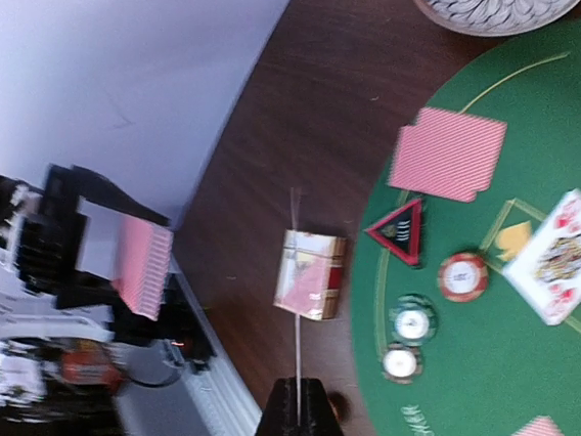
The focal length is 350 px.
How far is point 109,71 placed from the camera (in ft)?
1.558

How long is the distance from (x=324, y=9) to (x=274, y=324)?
1.461ft

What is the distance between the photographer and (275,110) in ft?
1.599

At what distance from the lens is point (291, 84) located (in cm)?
47.2

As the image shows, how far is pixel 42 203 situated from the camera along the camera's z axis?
0.210m

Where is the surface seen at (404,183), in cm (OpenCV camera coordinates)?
(11.1, -3.3, 32.4)

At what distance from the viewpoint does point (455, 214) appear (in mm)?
283

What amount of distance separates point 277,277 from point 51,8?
20.46 inches

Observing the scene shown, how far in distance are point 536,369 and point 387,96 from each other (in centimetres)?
30.4

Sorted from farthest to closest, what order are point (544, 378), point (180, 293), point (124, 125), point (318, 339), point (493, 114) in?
point (180, 293) → point (124, 125) → point (318, 339) → point (493, 114) → point (544, 378)

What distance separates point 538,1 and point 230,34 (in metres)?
0.469

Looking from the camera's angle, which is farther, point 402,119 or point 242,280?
point 242,280

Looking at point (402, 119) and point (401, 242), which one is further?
point (402, 119)

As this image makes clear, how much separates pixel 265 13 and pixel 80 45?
31.5 centimetres

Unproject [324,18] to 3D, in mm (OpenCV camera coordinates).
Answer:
(49, -285, 441)

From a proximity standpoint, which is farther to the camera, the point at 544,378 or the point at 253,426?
the point at 253,426

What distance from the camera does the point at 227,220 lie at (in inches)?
20.84

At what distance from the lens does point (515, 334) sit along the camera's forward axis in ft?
0.747

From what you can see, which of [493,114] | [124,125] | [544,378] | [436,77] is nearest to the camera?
[544,378]

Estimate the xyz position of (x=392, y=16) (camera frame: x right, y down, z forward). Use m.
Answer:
(0.123, -0.242, 0.358)

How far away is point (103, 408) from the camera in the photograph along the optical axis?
245.5 centimetres

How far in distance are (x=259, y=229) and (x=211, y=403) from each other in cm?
29.5

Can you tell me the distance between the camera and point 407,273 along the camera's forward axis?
30.8 centimetres
